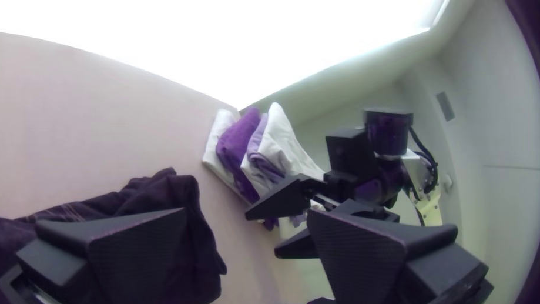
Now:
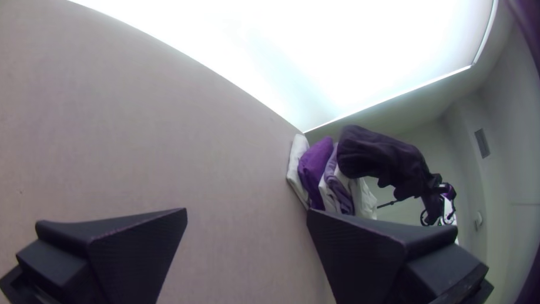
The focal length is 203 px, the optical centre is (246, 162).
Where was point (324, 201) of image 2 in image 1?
[252, 182]
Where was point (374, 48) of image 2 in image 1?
[309, 7]
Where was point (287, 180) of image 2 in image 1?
[202, 163]
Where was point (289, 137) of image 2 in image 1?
[210, 113]
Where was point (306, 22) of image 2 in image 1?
out of view
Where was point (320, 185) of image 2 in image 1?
[242, 165]
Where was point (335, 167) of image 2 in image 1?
[261, 142]
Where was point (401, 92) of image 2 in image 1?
[348, 55]
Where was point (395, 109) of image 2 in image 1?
[344, 75]
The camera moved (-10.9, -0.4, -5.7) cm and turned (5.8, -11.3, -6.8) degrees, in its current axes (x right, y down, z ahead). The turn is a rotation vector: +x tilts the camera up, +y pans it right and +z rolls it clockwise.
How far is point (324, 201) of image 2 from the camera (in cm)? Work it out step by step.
Same point in image 1: (252, 182)
Lens distortion: too large to triangulate
Depth ~ 48.4 cm
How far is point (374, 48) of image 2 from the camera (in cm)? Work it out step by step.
Same point in image 1: (309, 7)
Lens distortion: too large to triangulate
Depth ~ 53.5 cm
